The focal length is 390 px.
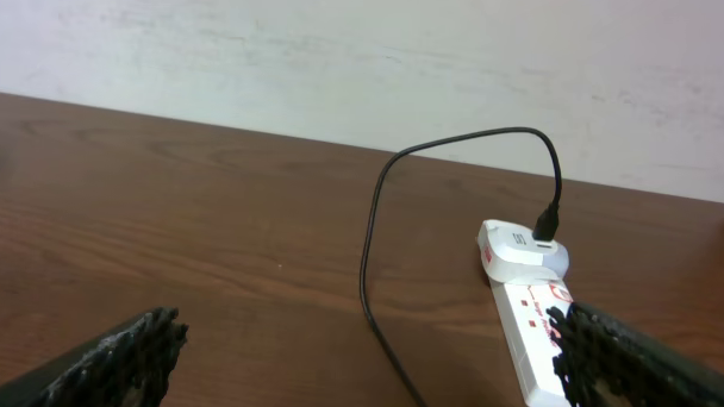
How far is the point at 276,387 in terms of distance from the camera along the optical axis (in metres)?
0.254

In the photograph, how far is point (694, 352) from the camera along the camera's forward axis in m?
0.316

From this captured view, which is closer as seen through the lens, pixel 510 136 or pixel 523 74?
pixel 523 74

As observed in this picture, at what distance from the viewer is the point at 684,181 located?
0.605 meters

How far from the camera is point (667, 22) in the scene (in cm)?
49.8

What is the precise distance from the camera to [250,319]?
0.299 meters

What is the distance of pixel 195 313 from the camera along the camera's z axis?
0.979 ft

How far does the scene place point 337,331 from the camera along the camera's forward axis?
29.9 cm

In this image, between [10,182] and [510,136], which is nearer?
[10,182]

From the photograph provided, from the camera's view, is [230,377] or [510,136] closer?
[230,377]

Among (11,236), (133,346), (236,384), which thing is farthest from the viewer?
(11,236)

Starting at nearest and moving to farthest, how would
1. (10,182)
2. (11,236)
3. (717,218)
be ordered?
(11,236) < (10,182) < (717,218)

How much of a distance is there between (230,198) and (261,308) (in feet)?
0.578

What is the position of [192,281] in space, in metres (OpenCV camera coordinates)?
(-0.145, 0.066, 0.327)

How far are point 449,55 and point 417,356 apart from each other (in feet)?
1.373

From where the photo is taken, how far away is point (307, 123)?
2.001ft

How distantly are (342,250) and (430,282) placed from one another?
0.090 m

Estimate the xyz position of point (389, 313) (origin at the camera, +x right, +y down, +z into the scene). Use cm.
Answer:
(2.3, 9.1, 32.0)

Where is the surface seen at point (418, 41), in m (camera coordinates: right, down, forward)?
(0.079, -0.226, 0.535)

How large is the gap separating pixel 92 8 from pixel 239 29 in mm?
219

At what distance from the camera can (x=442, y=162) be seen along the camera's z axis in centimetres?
58.7

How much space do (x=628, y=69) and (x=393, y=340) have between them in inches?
20.00

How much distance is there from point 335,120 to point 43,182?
0.378m
